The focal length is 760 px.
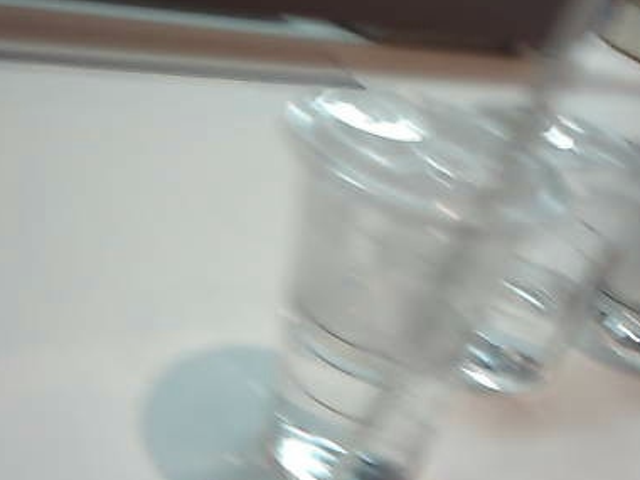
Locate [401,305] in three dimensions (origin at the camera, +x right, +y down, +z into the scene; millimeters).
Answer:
(28, 23, 268)

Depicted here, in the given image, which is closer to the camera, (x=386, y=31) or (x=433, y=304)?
(x=433, y=304)

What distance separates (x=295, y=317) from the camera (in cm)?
28.4

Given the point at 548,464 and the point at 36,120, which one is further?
the point at 36,120

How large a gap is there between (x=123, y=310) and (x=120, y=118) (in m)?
0.23

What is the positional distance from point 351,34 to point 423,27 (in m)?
0.09

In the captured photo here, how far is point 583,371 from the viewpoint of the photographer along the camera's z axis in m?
0.44

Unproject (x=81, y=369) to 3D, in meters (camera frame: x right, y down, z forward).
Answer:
(-0.106, 0.058, 0.341)

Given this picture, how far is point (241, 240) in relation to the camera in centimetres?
46.4

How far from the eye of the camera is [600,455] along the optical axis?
0.38m

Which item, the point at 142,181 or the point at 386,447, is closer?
the point at 386,447

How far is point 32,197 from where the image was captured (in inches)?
17.54

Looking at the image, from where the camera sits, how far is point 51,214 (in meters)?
0.44

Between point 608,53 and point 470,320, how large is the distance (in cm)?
102.5

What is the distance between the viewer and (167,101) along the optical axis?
0.61 m

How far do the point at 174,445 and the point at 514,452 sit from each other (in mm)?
159

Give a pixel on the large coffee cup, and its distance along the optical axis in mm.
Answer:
(376,293), 264 mm

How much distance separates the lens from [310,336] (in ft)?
0.92
